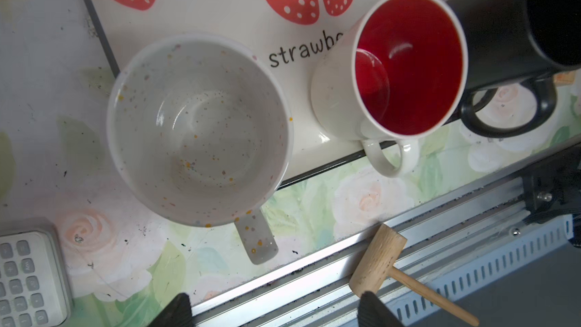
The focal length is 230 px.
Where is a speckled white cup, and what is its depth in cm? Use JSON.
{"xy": [201, 130], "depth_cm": 20.2}
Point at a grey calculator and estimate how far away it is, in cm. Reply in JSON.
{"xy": [13, 286], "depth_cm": 18.1}
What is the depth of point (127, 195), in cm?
20.3
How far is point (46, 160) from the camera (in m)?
0.189
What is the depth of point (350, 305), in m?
0.257
